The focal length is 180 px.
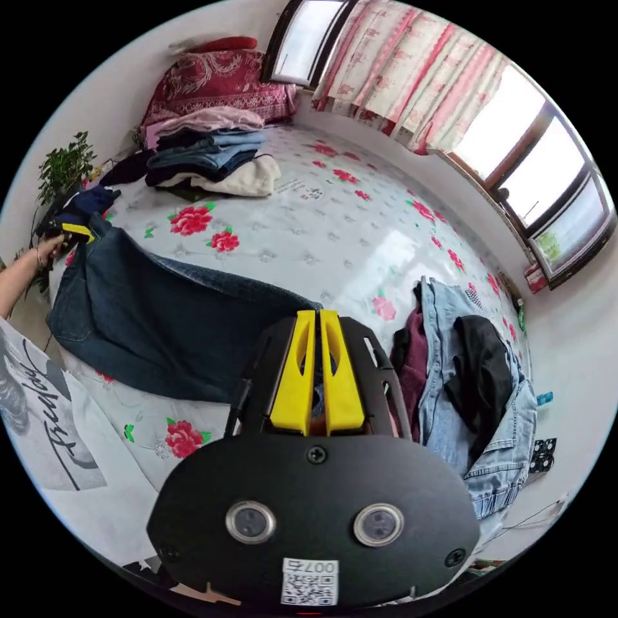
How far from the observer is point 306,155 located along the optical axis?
87.9 cm

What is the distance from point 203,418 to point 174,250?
0.468 metres

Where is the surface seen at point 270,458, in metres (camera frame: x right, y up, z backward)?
(-0.012, -0.043, -0.044)

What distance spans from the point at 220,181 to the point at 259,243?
320mm

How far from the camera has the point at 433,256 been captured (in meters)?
0.782

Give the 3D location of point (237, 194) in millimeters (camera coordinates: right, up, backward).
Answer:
(-275, 452, -558)

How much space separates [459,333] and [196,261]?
2.786ft

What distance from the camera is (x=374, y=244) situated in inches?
25.99

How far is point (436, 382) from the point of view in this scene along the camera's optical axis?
438 mm

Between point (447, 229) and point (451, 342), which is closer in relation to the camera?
point (451, 342)

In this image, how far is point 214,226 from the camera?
50.0 cm

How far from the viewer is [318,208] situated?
2.164 feet

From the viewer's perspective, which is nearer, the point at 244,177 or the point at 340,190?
the point at 244,177

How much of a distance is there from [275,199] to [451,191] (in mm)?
1492

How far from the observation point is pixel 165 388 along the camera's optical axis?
29.7cm

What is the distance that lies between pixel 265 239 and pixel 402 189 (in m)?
1.181

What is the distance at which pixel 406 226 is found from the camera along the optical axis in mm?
813

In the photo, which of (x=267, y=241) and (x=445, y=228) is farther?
(x=445, y=228)

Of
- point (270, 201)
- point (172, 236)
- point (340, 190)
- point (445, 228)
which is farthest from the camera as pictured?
point (445, 228)

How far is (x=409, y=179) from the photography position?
115.6 centimetres

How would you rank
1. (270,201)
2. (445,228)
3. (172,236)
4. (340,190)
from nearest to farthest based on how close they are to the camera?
1. (172,236)
2. (270,201)
3. (340,190)
4. (445,228)

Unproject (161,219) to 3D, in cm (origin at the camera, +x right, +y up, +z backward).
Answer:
(-53.4, 34.2, -46.0)

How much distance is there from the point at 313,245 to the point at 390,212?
585mm
